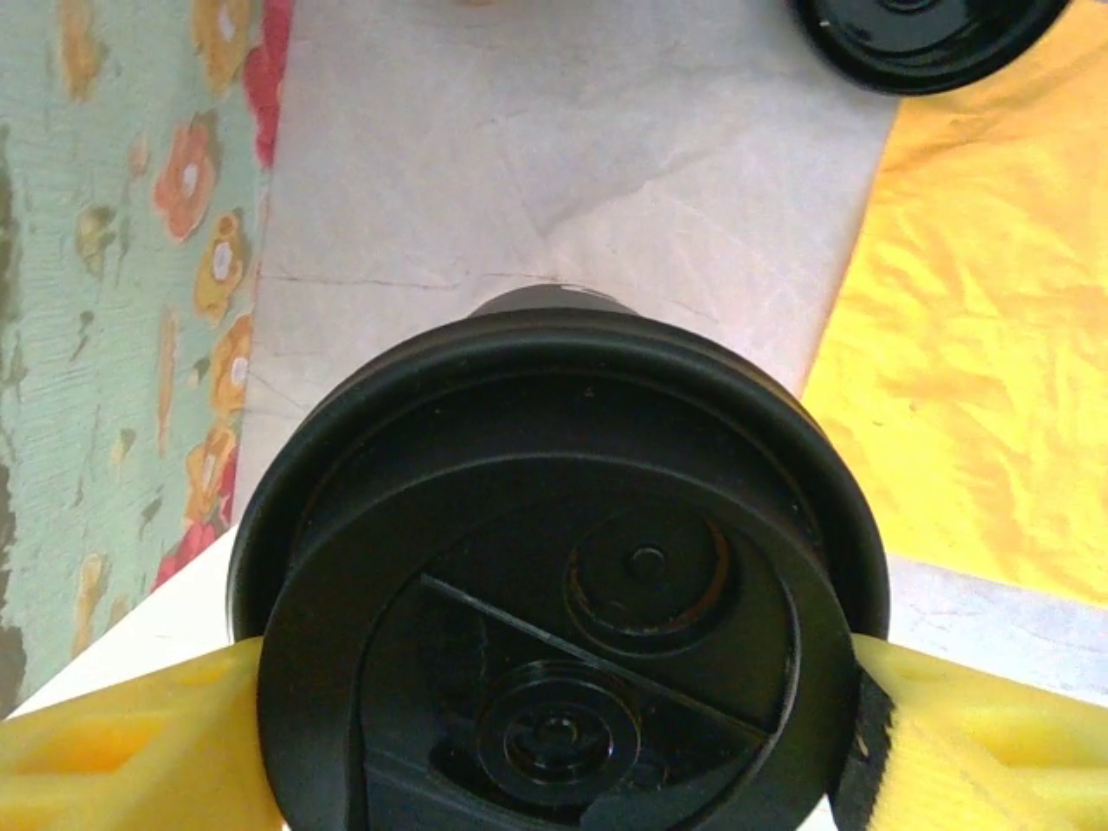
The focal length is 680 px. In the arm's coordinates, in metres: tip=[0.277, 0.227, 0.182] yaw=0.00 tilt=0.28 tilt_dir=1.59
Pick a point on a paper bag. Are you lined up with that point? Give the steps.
Paper bag: at (953, 347)
Where the gripper would land: (556, 674)
Gap right in the image ≈ 0.144 m
Gap up in the image ≈ 0.030 m
Image right, in the arm's axes = (cos(yaw), sin(yaw)) = (cos(0.00), sin(0.00)) = (1.000, 0.000)
Image up, in the arm's axes = (-sin(yaw), cos(yaw)) = (0.000, 1.000)
Move = gap right × image right + gap up × image up = 0.144 × (1.000, 0.000) + 0.030 × (0.000, 1.000) = (0.144, 0.030) m
New position = tip + move = (0.277, 0.227) + (0.144, 0.030) = (0.421, 0.257) m
Distance to move = √(0.144² + 0.030²) = 0.147 m
Lined up (within 0.02 m)? 0.147 ≥ 0.02, so no
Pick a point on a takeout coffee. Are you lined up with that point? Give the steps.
Takeout coffee: at (572, 591)
Where the gripper would land: (556, 674)
Gap right in the image ≈ 0.002 m
Gap up in the image ≈ 0.017 m
Image right, in the arm's axes = (cos(yaw), sin(yaw)) = (cos(0.00), sin(0.00)) = (1.000, 0.000)
Image up, in the arm's axes = (-sin(yaw), cos(yaw)) = (0.000, 1.000)
Move = gap right × image right + gap up × image up = 0.002 × (1.000, 0.000) + 0.017 × (0.000, 1.000) = (0.002, 0.017) m
New position = tip + move = (0.277, 0.227) + (0.002, 0.017) = (0.279, 0.244) m
Distance to move = √(0.002² + 0.017²) = 0.017 m
Lined up (within 0.02 m)? 0.017 < 0.02, so yes
